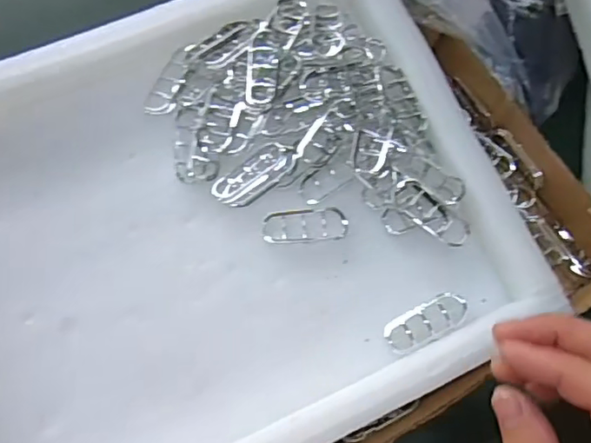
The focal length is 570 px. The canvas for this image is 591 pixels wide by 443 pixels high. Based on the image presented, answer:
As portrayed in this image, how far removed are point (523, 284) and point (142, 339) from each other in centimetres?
22.7

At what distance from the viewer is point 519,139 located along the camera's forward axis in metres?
0.399

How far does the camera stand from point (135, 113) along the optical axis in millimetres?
372

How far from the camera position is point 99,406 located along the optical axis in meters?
0.328

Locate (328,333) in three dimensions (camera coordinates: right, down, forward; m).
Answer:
(0.020, 0.066, 0.341)

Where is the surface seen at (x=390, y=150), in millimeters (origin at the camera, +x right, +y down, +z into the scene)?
(60, -45, 360)

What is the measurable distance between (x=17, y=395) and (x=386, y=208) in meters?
0.241

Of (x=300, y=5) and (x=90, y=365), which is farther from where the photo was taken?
(x=300, y=5)

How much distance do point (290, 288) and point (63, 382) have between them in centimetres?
14.1

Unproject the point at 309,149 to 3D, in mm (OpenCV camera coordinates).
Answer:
(9, -44, 355)

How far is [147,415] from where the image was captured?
1.076ft

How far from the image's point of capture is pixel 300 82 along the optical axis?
14.33 inches

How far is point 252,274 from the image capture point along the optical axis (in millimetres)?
349

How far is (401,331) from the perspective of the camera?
33.5 centimetres

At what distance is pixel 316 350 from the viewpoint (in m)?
0.338

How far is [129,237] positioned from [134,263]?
1.7cm

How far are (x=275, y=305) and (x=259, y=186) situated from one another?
7.4cm

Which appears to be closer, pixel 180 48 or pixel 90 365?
pixel 90 365

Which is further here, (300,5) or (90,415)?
(300,5)

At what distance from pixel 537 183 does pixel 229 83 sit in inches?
8.75

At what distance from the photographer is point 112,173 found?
1.205ft
